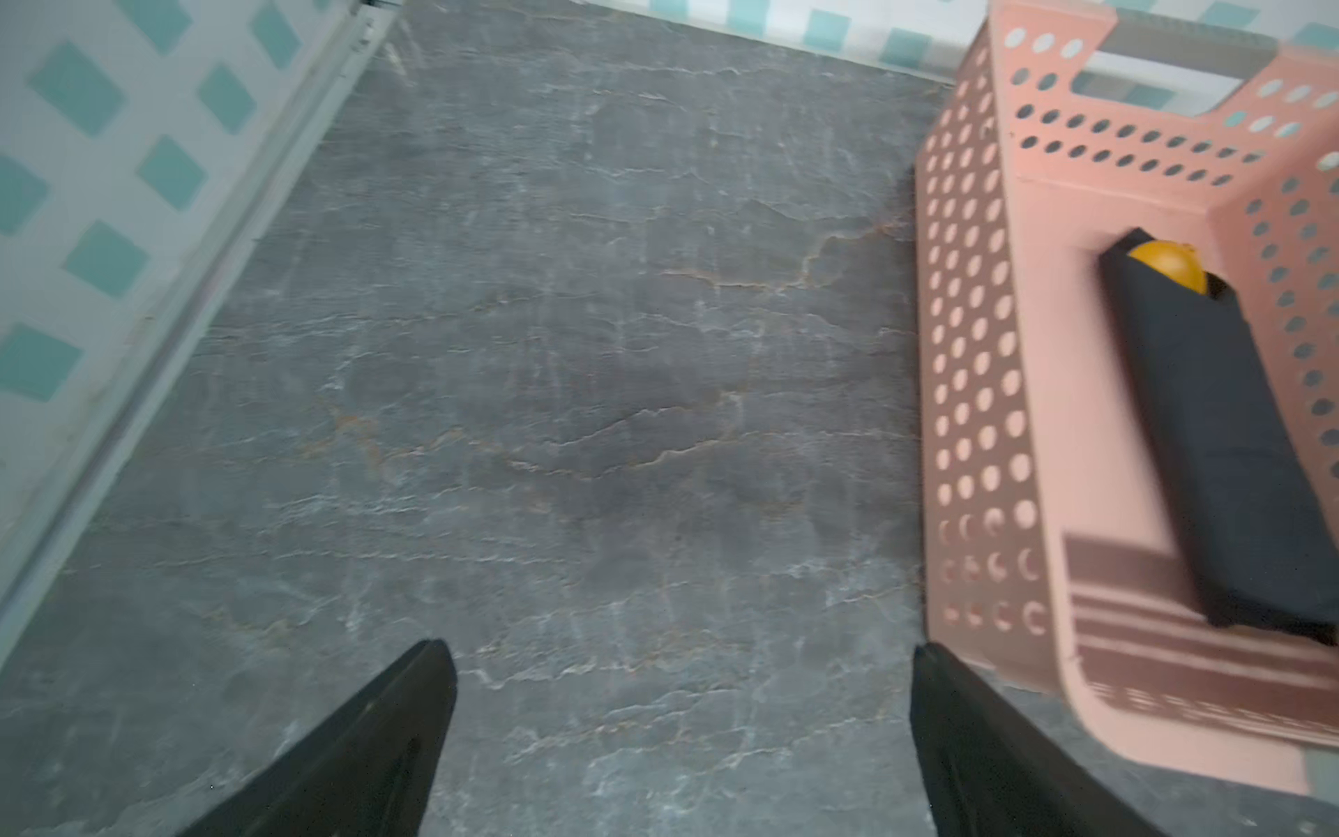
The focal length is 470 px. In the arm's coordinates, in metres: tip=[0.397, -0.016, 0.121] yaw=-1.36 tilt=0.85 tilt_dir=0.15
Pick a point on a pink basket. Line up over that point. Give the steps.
Pink basket: at (1062, 594)
Going straight down, the gripper lands at: (653, 638)
Offset right in the picture ≈ 0.113 m
Offset up in the picture ≈ 0.014 m
Picture right, in the arm's axes = (cos(yaw), sin(yaw)) = (cos(-1.36), sin(-1.36)) = (0.209, -0.978)
Picture up, in the arm's axes = (-sin(yaw), cos(yaw)) = (0.978, 0.209)
Move = offset right × picture right + offset up × picture up = 0.113 × (0.209, -0.978) + 0.014 × (0.978, 0.209) = (0.037, -0.108) m
Target = tip + move = (0.397, -0.016) + (0.037, -0.108) = (0.434, -0.124) m
Length of the move = √(0.037² + (-0.108)²) = 0.114 m
Lined up to begin with (within 0.02 m)? 0.114 ≥ 0.02, so no
